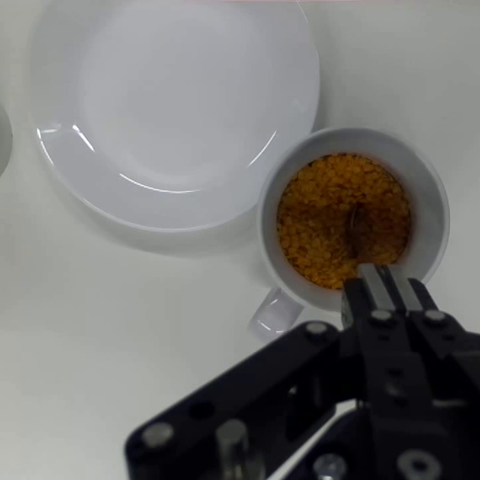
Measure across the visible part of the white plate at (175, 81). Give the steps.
Actual span: about 18.5 cm
Opposite edges: (32, 115), (315, 115)
Span in the image = 315 - 32 = 283 px
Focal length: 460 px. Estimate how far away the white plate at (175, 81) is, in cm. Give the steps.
Distance from the camera = focal length * actual span / span in the image = 460 * 18.5 / 283 = 30.1 cm
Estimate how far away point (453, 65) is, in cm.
29.9
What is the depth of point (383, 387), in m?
0.088
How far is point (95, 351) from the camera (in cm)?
31.5
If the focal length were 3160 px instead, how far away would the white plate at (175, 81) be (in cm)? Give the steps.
Distance from the camera = focal length * actual span / span in the image = 3160 * 18.5 / 283 = 206.6 cm
